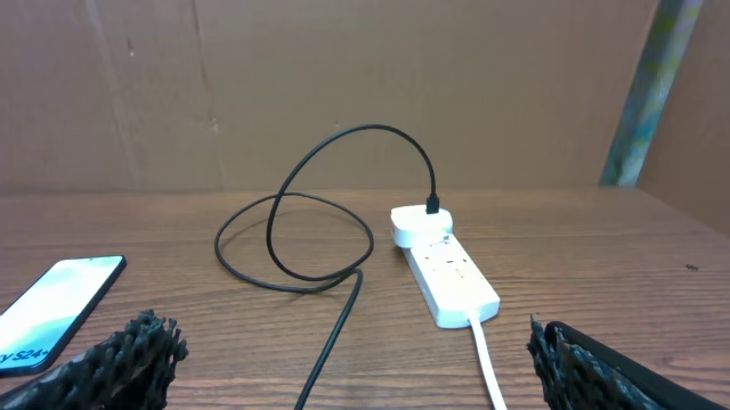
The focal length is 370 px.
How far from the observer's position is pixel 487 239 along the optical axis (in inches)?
19.32

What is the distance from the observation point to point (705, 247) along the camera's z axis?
479mm

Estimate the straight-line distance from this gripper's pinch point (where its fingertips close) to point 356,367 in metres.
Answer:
0.233

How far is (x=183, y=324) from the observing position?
347 millimetres

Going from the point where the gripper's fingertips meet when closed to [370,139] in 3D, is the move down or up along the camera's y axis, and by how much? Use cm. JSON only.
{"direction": "up", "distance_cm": 13.9}

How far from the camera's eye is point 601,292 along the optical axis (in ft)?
1.295

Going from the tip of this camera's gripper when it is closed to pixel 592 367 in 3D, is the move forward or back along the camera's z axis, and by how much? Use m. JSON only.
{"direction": "back", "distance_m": 0.020}

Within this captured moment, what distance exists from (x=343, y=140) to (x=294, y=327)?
1.106 feet

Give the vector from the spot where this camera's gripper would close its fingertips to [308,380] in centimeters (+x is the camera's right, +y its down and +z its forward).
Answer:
(-4.0, 9.9, 18.3)

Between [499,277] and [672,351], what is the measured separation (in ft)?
0.519

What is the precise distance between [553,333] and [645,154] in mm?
711

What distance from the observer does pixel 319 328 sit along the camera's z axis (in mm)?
344

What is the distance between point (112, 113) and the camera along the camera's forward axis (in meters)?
0.562

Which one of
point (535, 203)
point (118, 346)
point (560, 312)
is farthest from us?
point (535, 203)

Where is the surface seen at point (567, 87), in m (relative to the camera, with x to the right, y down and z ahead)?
(0.325, -0.184, 0.579)

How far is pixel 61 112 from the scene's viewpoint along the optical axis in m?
0.558

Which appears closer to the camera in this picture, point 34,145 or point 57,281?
point 57,281

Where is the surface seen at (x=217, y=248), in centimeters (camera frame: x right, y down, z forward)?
(-17.8, 5.6, 45.6)

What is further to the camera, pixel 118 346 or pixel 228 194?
pixel 228 194

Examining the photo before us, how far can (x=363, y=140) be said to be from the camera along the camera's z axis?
60.2cm

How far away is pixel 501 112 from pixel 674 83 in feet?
0.890

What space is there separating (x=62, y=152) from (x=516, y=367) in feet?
2.306

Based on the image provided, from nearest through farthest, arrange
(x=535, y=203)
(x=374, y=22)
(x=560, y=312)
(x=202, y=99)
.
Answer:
(x=560, y=312), (x=374, y=22), (x=202, y=99), (x=535, y=203)

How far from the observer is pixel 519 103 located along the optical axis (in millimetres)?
587

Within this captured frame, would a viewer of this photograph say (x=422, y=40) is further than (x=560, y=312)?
Yes

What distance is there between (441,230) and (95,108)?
1.785ft

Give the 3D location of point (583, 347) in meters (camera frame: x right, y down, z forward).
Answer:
(0.048, 0.031, 0.079)
